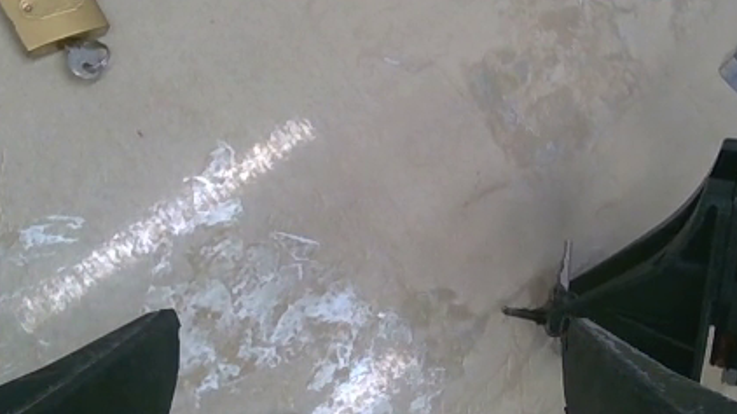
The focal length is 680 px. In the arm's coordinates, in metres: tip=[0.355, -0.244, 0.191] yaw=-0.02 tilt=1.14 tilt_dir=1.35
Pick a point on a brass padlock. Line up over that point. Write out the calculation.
Brass padlock: pixel (53, 11)
Going straight down, the gripper lands at: (217, 363)
Offset right in the picture: about -0.084 m
Offset up in the picture: about 0.145 m
Picture right, in the arm's axes = (cos(yaw), sin(yaw)) = (cos(-0.02), sin(-0.02)) = (1.000, -0.020)
Picture up, in the arm's axes = (-sin(yaw), cos(yaw)) = (0.020, 1.000)
Move = offset right * picture right + offset up * picture up = -0.084 * (1.000, -0.020) + 0.145 * (0.020, 1.000) = (-0.081, 0.147) m
Target = tip + move = (0.355, -0.244) + (-0.081, 0.147) = (0.274, -0.097) m
Distance to move = sqrt((-0.081)^2 + 0.147^2) = 0.168 m
Lined up before the move (within 0.02 m)? 0.168 >= 0.02, so no
